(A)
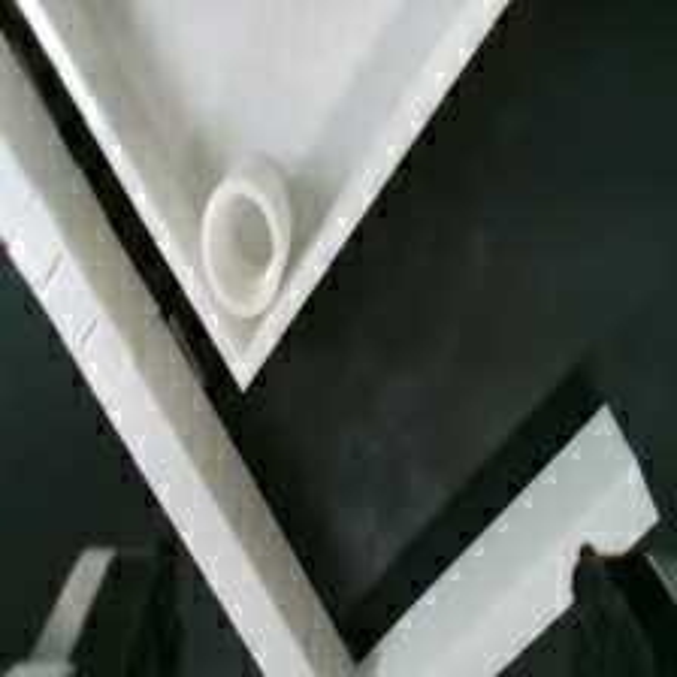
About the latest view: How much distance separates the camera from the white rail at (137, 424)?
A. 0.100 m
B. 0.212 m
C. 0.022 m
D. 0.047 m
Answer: B
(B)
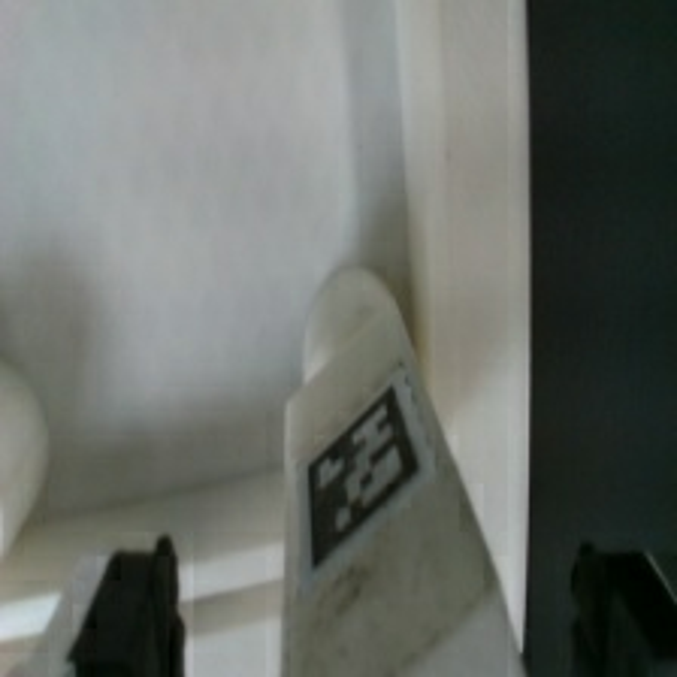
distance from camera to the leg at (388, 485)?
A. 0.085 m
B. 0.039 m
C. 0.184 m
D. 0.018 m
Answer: A
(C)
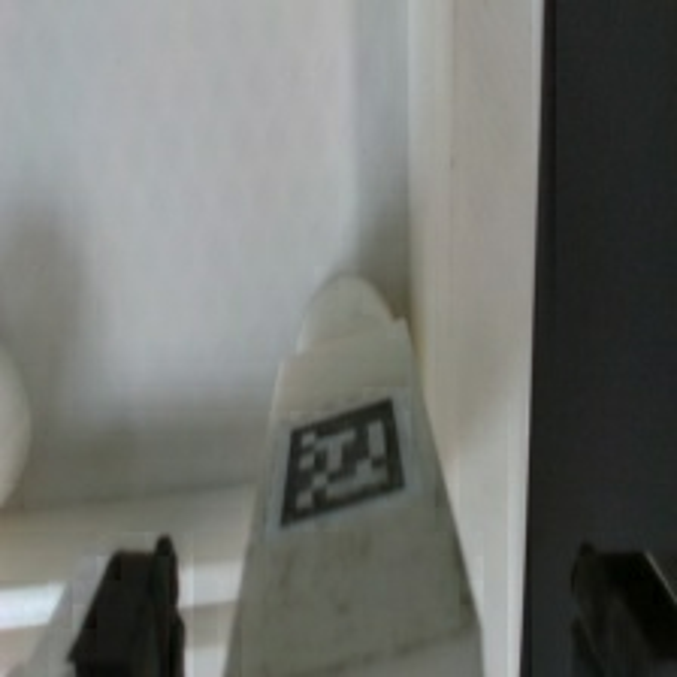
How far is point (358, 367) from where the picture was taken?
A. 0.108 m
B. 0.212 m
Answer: A
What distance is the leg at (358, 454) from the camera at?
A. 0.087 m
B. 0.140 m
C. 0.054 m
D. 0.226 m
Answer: A
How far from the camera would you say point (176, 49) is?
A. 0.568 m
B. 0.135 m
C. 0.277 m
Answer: B
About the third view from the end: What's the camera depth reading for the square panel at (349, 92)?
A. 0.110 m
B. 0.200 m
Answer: B
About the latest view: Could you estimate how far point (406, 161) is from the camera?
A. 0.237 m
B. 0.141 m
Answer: B
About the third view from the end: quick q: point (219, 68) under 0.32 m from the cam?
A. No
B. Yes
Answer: B
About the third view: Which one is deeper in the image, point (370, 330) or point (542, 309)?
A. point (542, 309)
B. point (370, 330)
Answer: A
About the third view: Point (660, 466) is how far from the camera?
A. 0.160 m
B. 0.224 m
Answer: A
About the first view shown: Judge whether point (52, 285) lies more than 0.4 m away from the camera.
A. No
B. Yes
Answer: A
